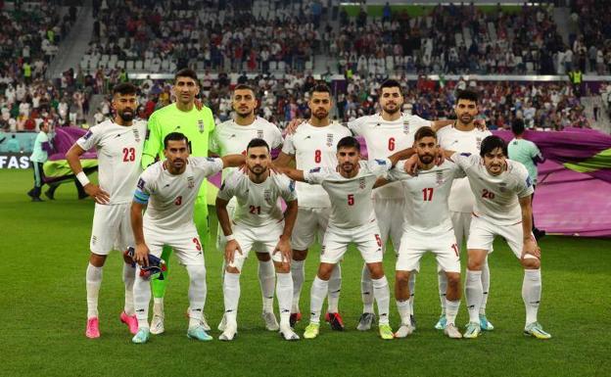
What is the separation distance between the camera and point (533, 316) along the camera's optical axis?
332 inches

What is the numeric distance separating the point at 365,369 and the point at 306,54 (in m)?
33.6

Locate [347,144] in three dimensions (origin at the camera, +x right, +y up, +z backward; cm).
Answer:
(36, 38, -829)

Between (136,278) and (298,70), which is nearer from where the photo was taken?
(136,278)

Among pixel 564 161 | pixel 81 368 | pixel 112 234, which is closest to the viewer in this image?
pixel 81 368

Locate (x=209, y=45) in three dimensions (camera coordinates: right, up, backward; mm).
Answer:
(-4074, 6039, -40656)

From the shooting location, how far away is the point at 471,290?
8.45 meters

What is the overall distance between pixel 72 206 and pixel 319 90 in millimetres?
13047

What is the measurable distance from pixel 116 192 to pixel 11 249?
6209mm

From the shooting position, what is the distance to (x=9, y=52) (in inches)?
1617

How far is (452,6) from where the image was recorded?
43.2m

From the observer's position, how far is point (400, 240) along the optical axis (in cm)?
880

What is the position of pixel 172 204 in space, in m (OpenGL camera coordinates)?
(-1.14, -0.13, -8.28)

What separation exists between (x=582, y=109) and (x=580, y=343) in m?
26.4

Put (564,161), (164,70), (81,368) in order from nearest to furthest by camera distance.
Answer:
1. (81,368)
2. (564,161)
3. (164,70)

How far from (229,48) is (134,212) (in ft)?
109

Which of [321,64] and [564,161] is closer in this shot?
[564,161]

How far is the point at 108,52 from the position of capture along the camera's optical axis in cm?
4103

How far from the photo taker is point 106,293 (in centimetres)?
1062

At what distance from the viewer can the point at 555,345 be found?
809 cm

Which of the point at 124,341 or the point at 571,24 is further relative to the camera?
the point at 571,24

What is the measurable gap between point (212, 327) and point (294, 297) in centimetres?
84

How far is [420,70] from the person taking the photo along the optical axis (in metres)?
38.5
